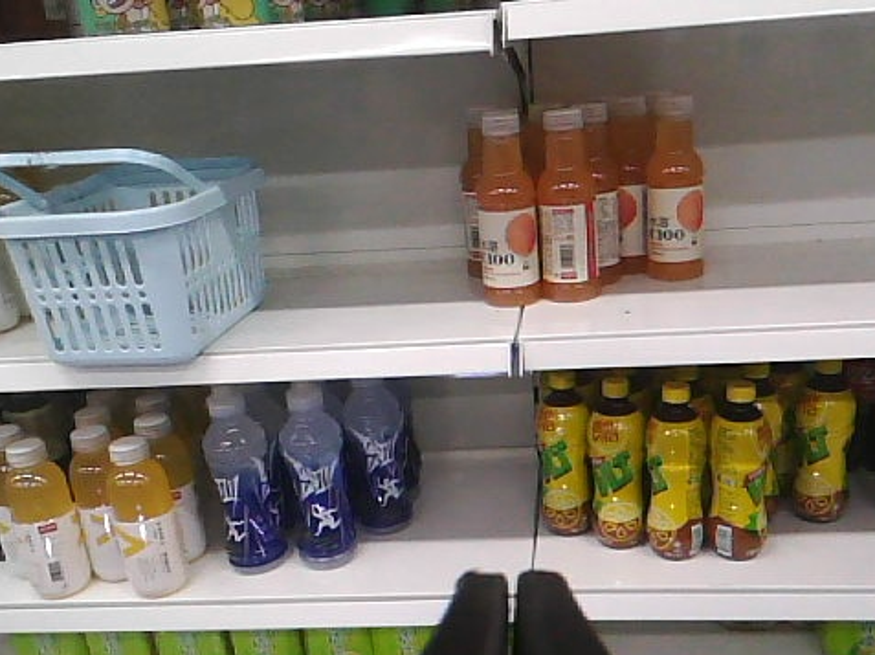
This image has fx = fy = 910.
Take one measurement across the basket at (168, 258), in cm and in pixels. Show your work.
True size ≈ 25.3 cm
Opposite edges: (11, 258), (259, 258)
Size in pixels = 259 - 11 = 248 px
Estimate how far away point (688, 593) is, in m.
0.976
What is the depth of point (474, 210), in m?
1.051
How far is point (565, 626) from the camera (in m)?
0.100
